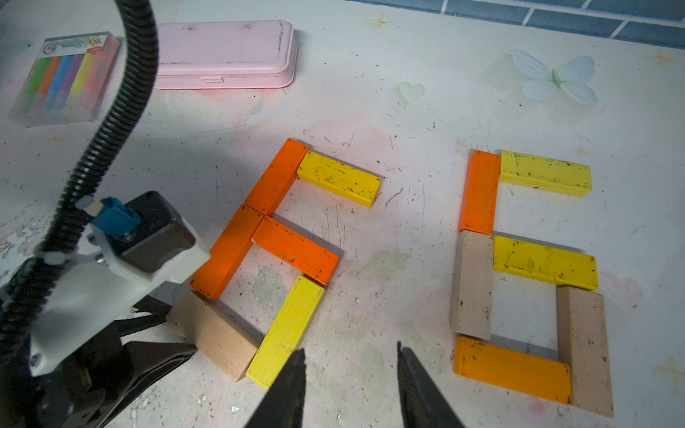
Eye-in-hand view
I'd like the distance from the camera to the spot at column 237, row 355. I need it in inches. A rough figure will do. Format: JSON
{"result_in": 8}
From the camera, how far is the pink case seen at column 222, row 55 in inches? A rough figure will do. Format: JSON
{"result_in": 12}
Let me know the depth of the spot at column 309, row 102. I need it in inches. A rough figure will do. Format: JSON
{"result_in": 13}
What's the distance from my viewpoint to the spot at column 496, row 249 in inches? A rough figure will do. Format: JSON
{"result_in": 9}
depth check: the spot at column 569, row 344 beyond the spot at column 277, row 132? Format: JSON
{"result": false}
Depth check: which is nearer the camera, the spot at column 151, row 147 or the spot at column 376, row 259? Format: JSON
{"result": "spot at column 376, row 259"}
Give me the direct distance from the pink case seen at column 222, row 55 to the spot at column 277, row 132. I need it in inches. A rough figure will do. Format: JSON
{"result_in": 5}
